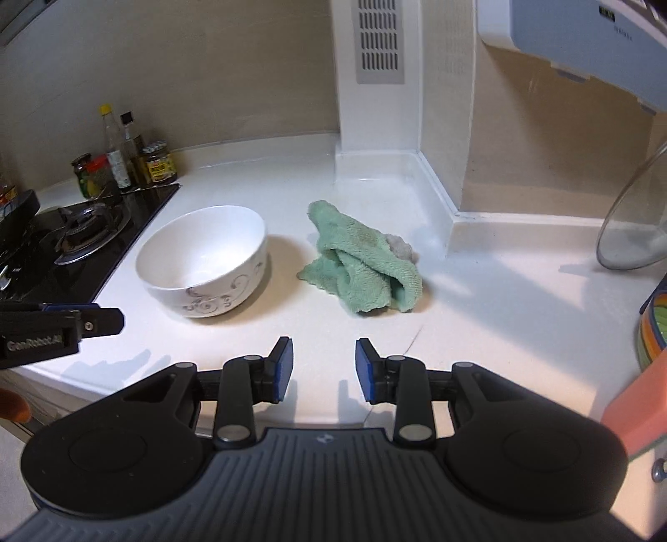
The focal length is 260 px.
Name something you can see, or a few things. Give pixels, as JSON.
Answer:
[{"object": "glass lid", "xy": [633, 225]}, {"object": "colourful bowl", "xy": [653, 329]}]

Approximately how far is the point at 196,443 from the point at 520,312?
1.083 feet

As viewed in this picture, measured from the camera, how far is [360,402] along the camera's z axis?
0.667 ft

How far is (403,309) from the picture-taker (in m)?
0.262

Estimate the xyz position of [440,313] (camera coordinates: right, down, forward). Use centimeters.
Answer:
(12.0, 4.3, 26.4)

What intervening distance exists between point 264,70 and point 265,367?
68.0 centimetres

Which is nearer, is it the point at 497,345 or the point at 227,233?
the point at 497,345

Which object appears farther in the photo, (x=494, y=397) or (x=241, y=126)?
(x=241, y=126)

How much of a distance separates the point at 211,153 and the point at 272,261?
498 mm

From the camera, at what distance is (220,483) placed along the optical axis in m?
0.038

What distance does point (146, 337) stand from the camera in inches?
10.26

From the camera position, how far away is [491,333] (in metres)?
0.236

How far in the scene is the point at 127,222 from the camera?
17.81 inches

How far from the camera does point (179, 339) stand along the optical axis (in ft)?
0.856

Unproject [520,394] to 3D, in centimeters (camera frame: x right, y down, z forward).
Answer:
(6.3, 4.0, 6.2)

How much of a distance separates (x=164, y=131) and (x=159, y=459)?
0.841m

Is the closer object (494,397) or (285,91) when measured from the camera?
(494,397)

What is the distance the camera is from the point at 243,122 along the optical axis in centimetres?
58.7
